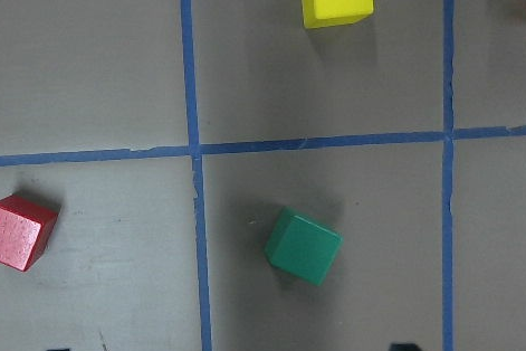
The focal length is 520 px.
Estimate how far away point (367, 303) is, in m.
0.514
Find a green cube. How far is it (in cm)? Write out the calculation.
Location: (303, 247)
Edge pixels: (272, 232), (332, 262)
Size in the image = sqrt((332 - 272)**2 + (262 - 232)**2) = 67 px
Physical size ~ 5.9 cm
Depth = focal length * physical size / size in the image = 520 * 5.9 / 67 = 45.8 cm
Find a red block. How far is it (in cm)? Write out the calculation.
Location: (18, 226)
Edge pixels: (4, 262), (29, 201)
Size in the image = sqrt((29 - 4)**2 + (262 - 201)**2) = 66 px
Physical size ~ 6.1 cm
Depth = focal length * physical size / size in the image = 520 * 6.1 / 66 = 48.1 cm
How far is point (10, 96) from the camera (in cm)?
49.8
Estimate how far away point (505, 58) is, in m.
0.487
